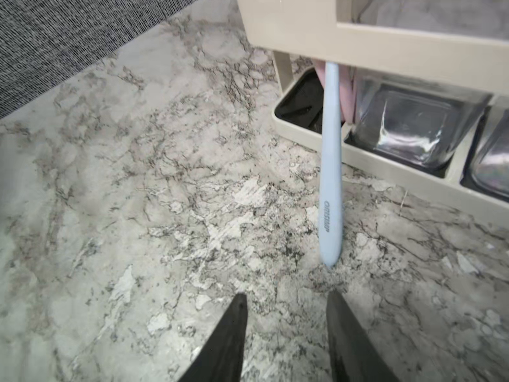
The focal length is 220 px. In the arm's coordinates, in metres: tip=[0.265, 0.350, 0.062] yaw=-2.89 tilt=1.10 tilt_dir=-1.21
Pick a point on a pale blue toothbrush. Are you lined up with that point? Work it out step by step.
Pale blue toothbrush: at (330, 181)
Spot straight below the gripper: (303, 318)
Gap right in the image ≈ 0.025 m
Gap up in the image ≈ 0.060 m
Image right, in the arm's axes = (cos(yaw), sin(yaw)) = (cos(-2.89), sin(-2.89)) = (-0.969, -0.249)
Image up, in the arm's axes = (-sin(yaw), cos(yaw)) = (0.249, -0.969)
Move = gap right * image right + gap up * image up = 0.025 * (-0.969, -0.249) + 0.060 * (0.249, -0.969) = (-0.009, -0.064) m
Target = tip + move = (0.265, 0.350) + (-0.009, -0.064) = (0.256, 0.286) m
Distance to move = sqrt((-0.009)^2 + (-0.064)^2) = 0.065 m
Lined up (within 0.02 m)? 0.065 >= 0.02, so no
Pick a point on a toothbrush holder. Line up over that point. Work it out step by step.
Toothbrush holder: at (421, 49)
Spot straight below the gripper: (303, 318)
Gap right in the image ≈ 0.064 m
Gap up in the image ≈ 0.076 m
Image right, in the arm's axes = (cos(yaw), sin(yaw)) = (cos(-2.89), sin(-2.89)) = (-0.969, -0.249)
Image up, in the arm's axes = (-sin(yaw), cos(yaw)) = (0.249, -0.969)
Move = gap right * image right + gap up * image up = 0.064 * (-0.969, -0.249) + 0.076 * (0.249, -0.969) = (-0.043, -0.090) m
Target = tip + move = (0.265, 0.350) + (-0.043, -0.090) = (0.222, 0.260) m
Distance to move = sqrt((-0.043)^2 + (-0.090)^2) = 0.100 m
Already lined up (within 0.02 m)? 0.100 >= 0.02, so no
